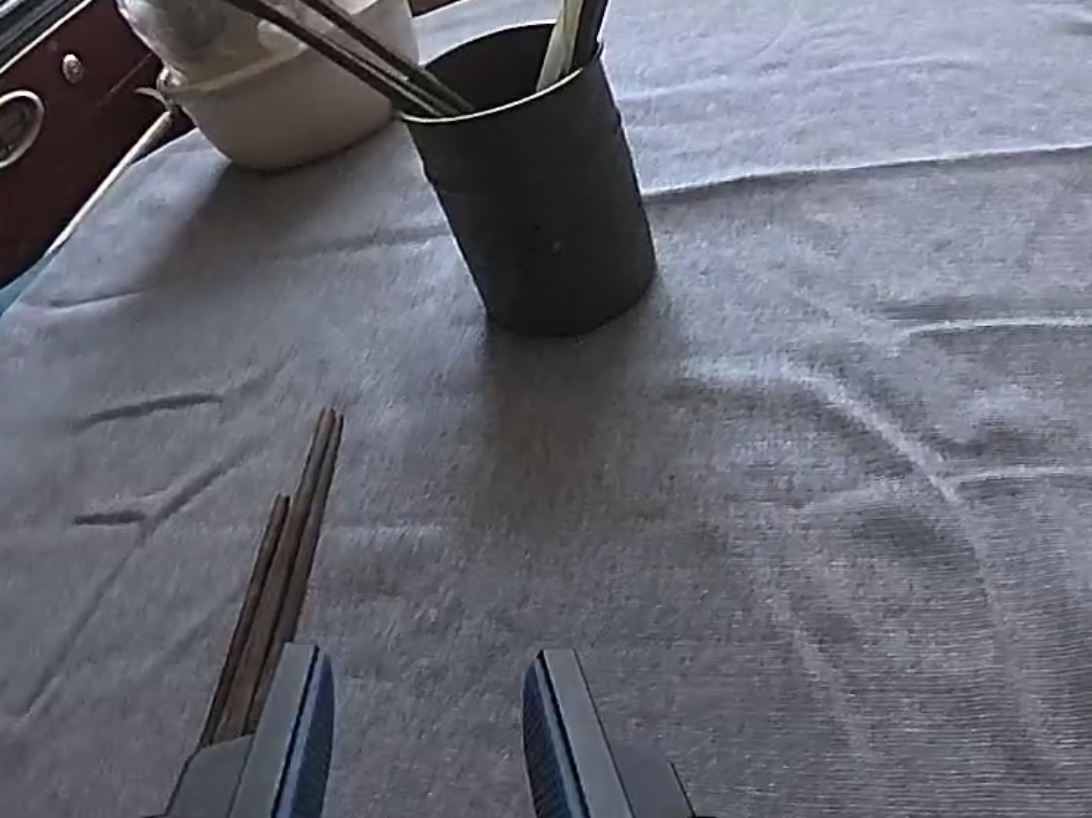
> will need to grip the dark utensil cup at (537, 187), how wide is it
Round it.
7 centimetres.
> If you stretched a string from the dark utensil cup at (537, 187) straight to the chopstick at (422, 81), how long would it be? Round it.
7 centimetres.
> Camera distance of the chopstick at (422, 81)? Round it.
33 centimetres.
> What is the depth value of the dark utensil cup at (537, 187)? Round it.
31 centimetres.
